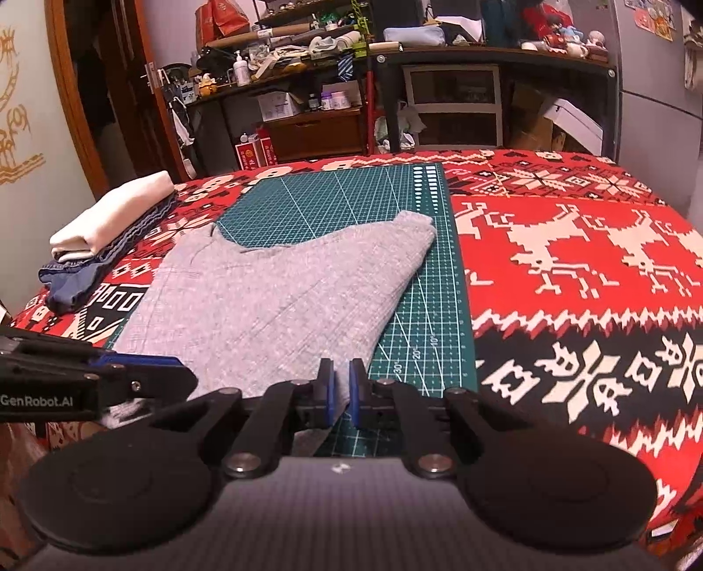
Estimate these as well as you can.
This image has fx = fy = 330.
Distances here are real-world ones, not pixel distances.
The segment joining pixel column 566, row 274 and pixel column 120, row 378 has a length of 12.1 inches.
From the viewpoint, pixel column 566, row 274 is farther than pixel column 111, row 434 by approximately 6.3 inches.
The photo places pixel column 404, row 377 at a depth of 6.8 inches.
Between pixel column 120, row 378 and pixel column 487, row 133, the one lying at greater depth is pixel column 487, row 133.
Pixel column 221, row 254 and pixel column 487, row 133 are 60.2 inches apart.
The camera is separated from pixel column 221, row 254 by 11.8 inches.
